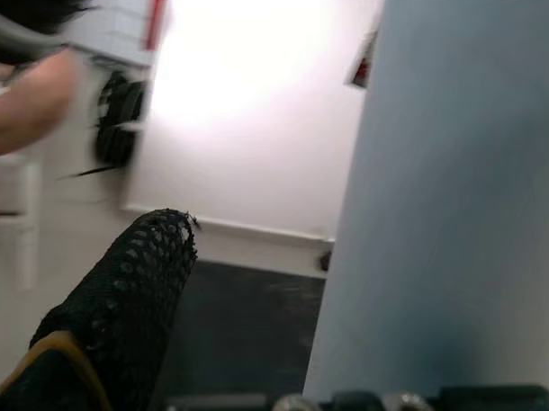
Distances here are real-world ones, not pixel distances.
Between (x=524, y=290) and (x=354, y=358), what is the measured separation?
0.03 meters

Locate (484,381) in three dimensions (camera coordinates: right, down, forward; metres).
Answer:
(0.041, 0.034, 0.071)

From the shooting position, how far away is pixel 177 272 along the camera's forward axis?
88mm

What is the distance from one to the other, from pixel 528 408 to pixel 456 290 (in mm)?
20

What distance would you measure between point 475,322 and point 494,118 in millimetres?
39

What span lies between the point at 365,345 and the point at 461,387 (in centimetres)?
1.7

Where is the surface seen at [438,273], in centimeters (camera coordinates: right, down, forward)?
(3.0, 1.3, 6.7)

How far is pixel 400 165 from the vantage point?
0.06 meters

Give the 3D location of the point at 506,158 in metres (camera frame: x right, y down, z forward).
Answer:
(0.034, -0.007, 0.054)

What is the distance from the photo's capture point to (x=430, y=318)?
0.07 meters

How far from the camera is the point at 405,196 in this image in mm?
61

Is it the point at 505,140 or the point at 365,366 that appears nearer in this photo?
the point at 505,140

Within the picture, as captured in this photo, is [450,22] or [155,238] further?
[155,238]

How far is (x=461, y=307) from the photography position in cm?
6.9

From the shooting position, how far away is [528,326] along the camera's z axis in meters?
0.07

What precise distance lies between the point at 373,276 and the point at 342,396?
0.81 inches

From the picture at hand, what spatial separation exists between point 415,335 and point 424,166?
0.03 m

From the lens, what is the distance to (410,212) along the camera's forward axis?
2.47 inches

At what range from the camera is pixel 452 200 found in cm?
6.3

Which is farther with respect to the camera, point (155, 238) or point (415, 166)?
point (155, 238)

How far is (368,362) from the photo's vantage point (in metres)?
0.07
